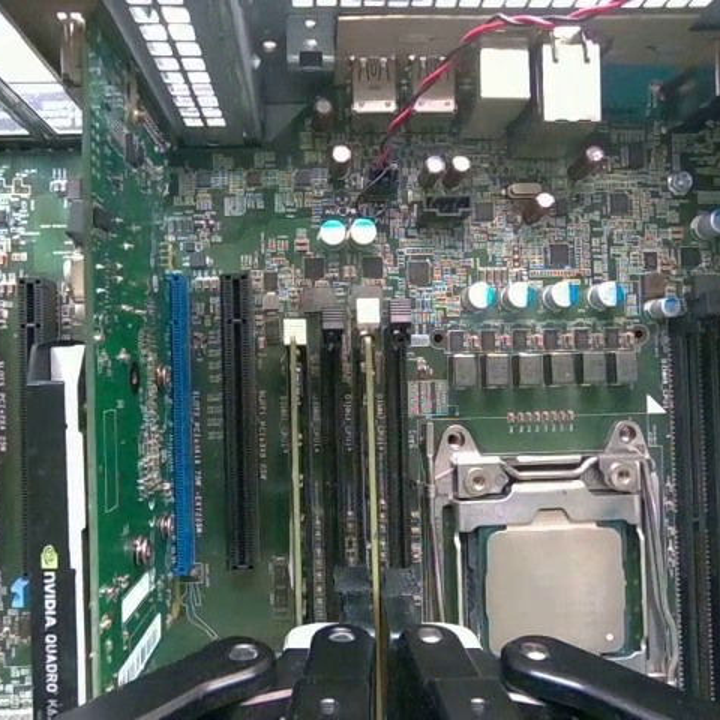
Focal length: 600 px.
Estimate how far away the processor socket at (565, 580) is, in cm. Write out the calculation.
Actual span ≈ 4.4 cm
Edges: (485, 582), (624, 580)
Apparent span = √((624 - 485)² + (582 - 580)²) = 139 px
Depth = focal length · actual span / apparent span = 600 · 4.4 / 139 = 19.0 cm
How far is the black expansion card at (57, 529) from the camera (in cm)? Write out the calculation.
Actual span ≈ 1.2 cm
Edges: (27, 530), (87, 529)
Apparent span = √((87 - 27)² + (530 - 529)²) = 60 px
Depth = focal length · actual span / apparent span = 600 · 1.2 / 60 = 12.0 cm
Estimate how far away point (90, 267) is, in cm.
11.7
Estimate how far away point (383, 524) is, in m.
0.187
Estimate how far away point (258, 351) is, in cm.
18.8
